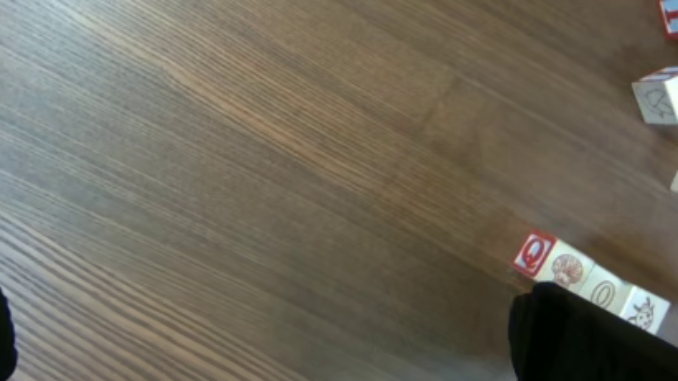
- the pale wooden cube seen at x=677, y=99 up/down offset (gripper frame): down 2.4 in
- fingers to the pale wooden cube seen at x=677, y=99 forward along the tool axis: 9.3 in
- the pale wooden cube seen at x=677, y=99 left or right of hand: right
